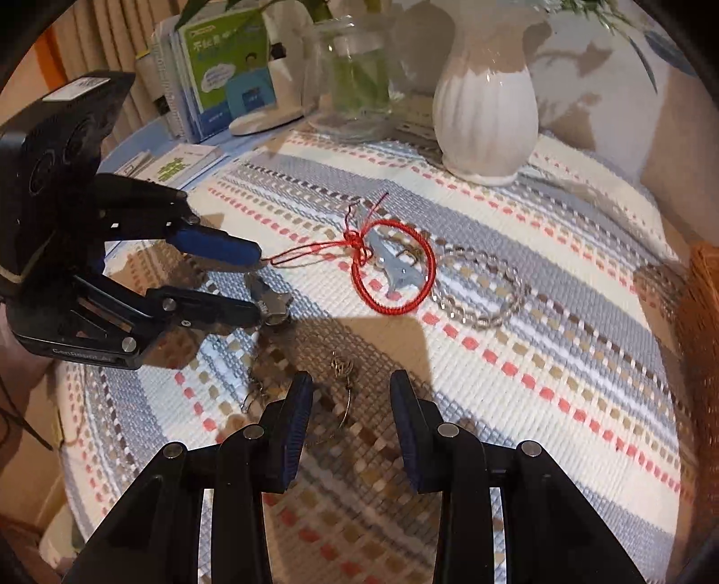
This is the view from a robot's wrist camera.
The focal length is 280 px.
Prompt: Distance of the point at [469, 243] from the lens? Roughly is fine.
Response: ~17 cm

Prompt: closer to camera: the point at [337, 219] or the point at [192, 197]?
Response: The point at [337, 219]

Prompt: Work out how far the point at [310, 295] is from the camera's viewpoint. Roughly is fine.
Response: ~17 cm

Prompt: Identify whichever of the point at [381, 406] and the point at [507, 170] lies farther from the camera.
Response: The point at [507, 170]

